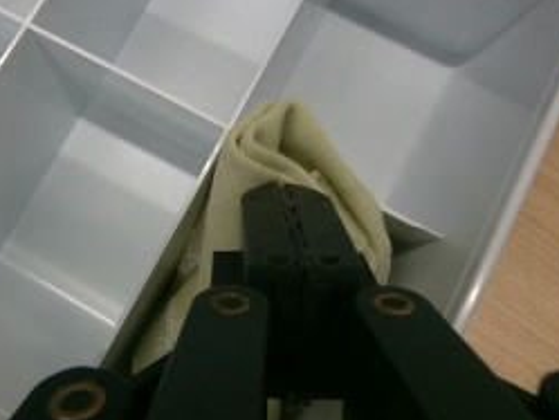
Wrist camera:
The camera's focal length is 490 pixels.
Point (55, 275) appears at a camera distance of 16.7 cm.
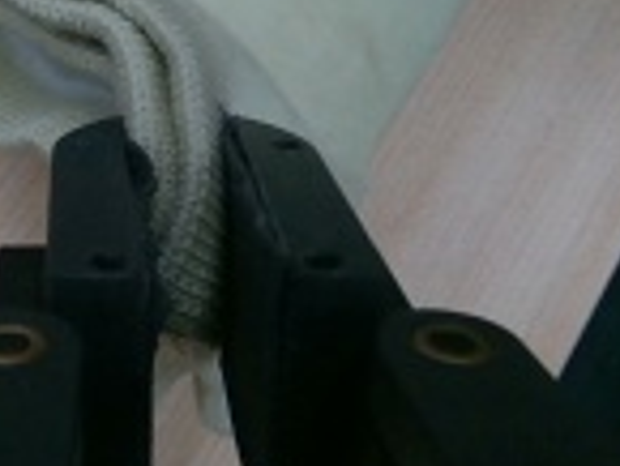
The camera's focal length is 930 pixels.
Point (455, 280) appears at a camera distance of 18.9 cm.
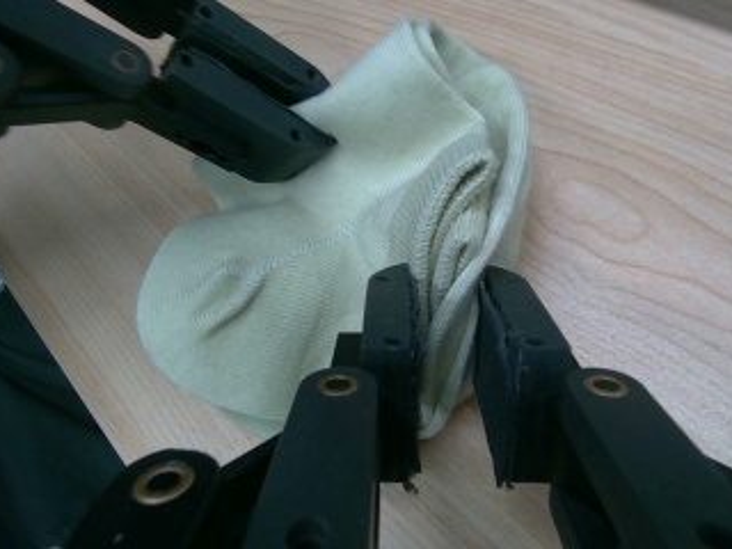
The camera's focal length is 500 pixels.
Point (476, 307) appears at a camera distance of 8.9 cm.
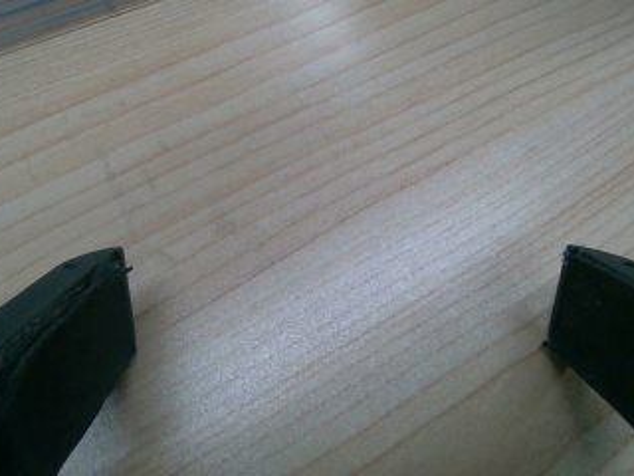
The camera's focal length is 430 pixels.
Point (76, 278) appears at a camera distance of 7.0 cm.
